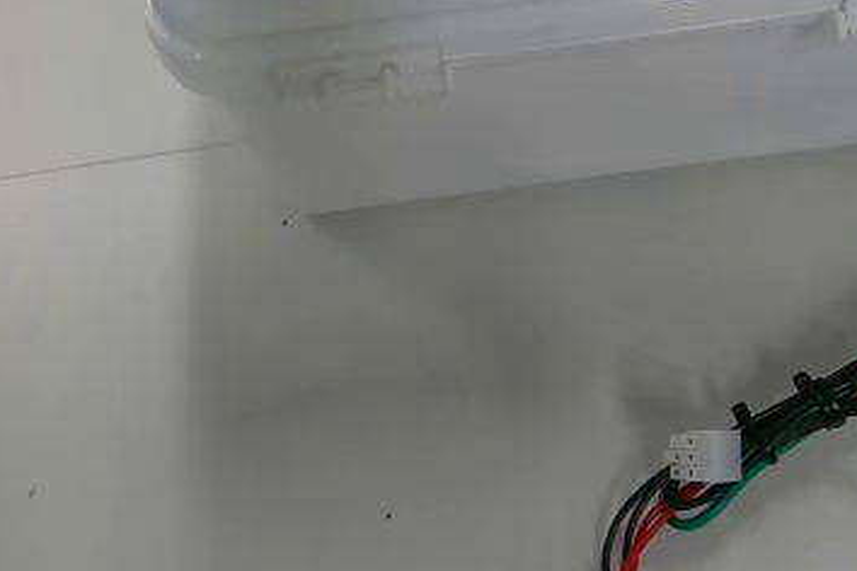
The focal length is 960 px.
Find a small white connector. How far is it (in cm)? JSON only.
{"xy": [688, 456], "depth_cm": 25.4}
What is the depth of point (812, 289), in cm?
31.0
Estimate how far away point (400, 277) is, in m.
0.324
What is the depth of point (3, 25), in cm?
38.5
